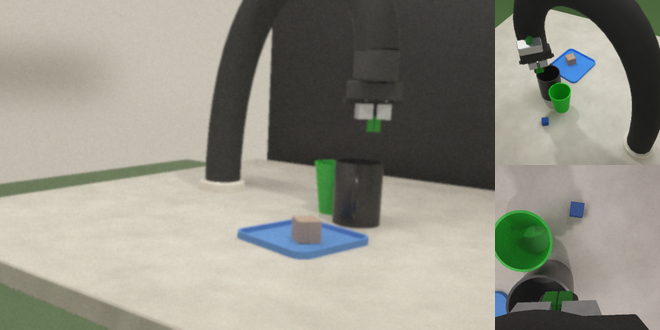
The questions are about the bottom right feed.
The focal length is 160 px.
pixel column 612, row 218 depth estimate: 273 millimetres
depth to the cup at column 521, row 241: 258 millimetres
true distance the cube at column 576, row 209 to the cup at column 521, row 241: 99 millimetres
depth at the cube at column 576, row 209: 250 millimetres
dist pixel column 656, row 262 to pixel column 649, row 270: 17 millimetres
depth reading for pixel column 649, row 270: 284 millimetres
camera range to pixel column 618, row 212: 273 millimetres
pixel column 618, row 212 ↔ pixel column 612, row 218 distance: 13 millimetres
